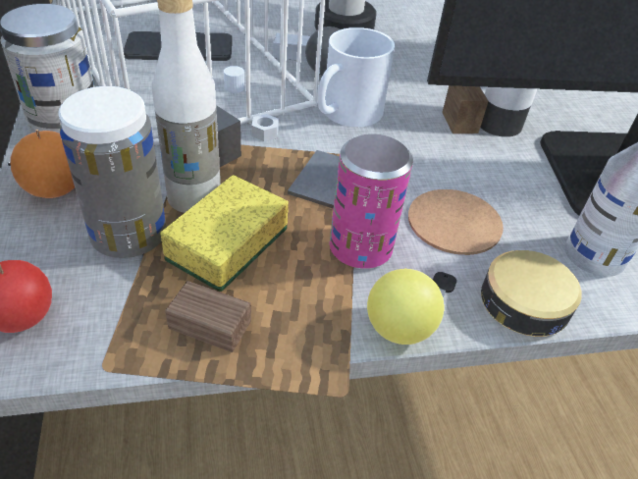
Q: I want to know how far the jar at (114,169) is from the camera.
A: around 51.1 cm
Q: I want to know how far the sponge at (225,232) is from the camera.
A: around 57.4 cm
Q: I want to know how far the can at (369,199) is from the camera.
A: around 53.8 cm
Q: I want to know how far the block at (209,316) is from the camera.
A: around 51.2 cm
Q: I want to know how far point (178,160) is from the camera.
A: around 59.8 cm
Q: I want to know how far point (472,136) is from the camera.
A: around 79.2 cm
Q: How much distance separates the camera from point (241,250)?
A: around 56.9 cm
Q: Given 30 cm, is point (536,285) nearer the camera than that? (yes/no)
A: no
